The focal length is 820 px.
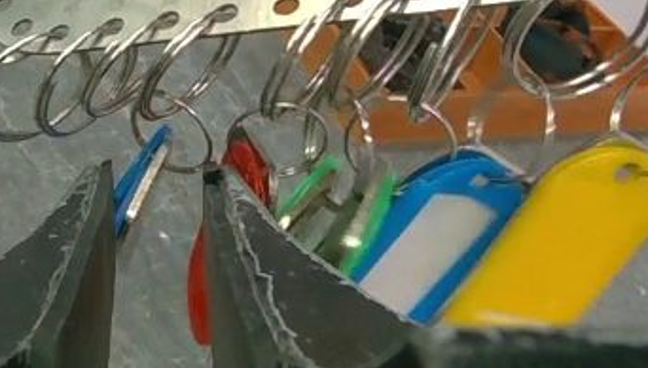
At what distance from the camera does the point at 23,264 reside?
3.71 inches

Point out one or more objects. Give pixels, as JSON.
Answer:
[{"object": "red key", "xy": [201, 294]}]

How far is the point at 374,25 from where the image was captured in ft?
0.401

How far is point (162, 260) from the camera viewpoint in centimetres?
48.0

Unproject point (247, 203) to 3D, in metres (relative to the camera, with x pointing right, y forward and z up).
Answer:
(-0.012, 0.124, -0.003)

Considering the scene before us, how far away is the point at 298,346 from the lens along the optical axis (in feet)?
0.249

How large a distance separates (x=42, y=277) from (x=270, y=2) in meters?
0.059

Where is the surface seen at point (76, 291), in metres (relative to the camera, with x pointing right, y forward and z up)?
(-0.027, 0.088, -0.012)

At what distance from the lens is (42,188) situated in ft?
1.570

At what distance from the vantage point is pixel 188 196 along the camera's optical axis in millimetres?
524

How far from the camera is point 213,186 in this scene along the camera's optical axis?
0.134 meters

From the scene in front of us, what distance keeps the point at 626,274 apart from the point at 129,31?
58.1 centimetres

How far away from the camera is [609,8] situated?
0.929 meters
